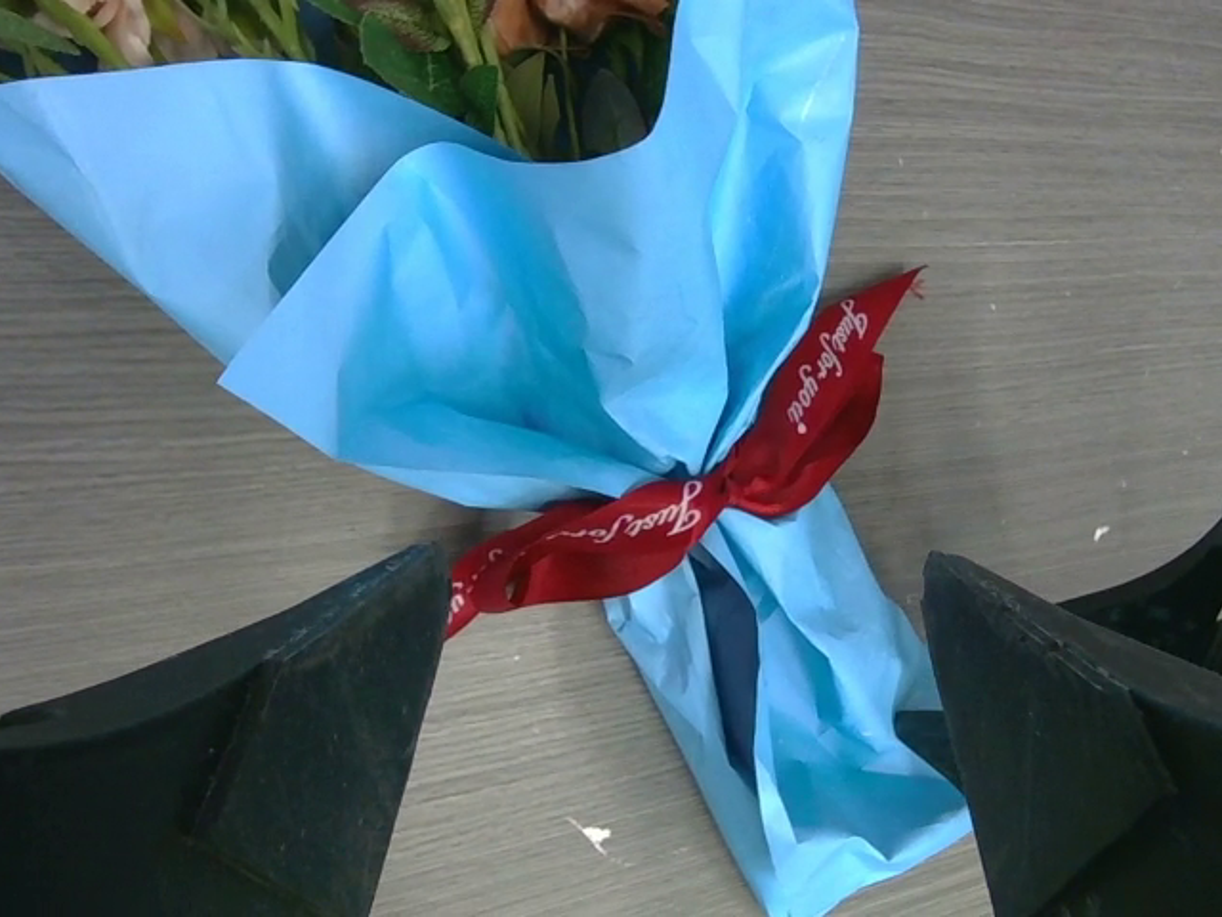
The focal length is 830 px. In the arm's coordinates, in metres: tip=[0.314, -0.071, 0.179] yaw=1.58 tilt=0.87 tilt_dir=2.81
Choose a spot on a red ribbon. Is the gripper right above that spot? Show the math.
Red ribbon: at (598, 549)
Where the gripper would land: (560, 501)
Error right in the image ~ 0.011 m
Error up in the image ~ -0.014 m
Image right, in the arm's axes = (cos(yaw), sin(yaw)) = (cos(1.58), sin(1.58)) = (-0.009, 1.000)
Image up, in the arm's axes = (-sin(yaw), cos(yaw)) = (-1.000, -0.009)
Move = error right * image right + error up * image up = 0.011 * (-0.009, 1.000) + (-0.014) * (-1.000, -0.009) = (0.014, 0.011) m
Target = tip + move = (0.314, -0.071) + (0.014, 0.011) = (0.328, -0.060) m
Length of the move = sqrt(0.014**2 + 0.011**2) = 0.018 m
Lined up (within 0.02 m)? 0.018 < 0.02, so yes
